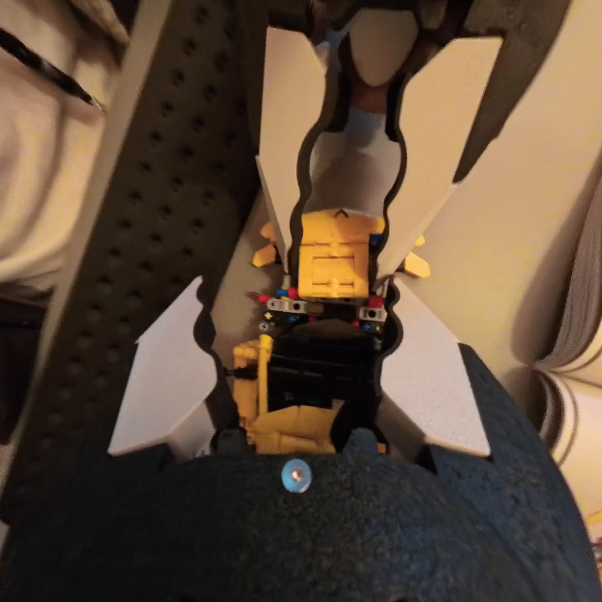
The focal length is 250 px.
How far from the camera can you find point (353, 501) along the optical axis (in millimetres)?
46

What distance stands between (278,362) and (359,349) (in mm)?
48

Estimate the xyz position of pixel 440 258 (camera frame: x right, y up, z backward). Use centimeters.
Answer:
(9.8, 3.0, -17.7)

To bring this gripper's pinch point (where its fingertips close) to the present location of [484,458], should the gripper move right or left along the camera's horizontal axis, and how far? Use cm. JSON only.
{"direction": "right", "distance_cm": 4.1}

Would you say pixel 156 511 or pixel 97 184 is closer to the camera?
pixel 156 511

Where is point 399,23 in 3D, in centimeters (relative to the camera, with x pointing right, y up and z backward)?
(3.6, 10.1, -9.2)

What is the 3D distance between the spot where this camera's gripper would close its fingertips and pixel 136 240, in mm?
126

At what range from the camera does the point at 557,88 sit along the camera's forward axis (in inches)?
6.45

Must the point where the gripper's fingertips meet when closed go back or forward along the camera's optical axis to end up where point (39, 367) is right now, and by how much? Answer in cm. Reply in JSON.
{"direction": "forward", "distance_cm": 6.7}

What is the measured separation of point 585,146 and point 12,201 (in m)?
0.396

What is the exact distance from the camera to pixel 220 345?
203mm

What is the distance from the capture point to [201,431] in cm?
6.7

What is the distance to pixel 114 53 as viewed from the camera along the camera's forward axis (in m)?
0.208

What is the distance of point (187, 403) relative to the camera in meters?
0.067

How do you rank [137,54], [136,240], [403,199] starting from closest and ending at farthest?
[403,199]
[136,240]
[137,54]

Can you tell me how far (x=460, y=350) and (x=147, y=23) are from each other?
12.59 inches

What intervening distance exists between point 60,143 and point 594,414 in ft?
1.331

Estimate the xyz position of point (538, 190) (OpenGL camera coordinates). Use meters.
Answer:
(0.157, 0.073, -0.167)

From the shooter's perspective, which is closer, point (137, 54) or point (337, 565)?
point (337, 565)

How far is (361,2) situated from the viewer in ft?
0.274

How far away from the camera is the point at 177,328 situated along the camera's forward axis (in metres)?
0.093

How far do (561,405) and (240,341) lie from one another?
21.0 centimetres

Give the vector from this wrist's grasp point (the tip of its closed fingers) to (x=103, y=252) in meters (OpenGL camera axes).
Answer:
(-0.144, 0.020, -0.033)

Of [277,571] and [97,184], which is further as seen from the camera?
[97,184]

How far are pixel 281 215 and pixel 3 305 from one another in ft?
0.756

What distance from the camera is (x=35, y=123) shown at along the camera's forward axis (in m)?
0.179

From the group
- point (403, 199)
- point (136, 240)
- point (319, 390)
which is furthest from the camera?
point (136, 240)
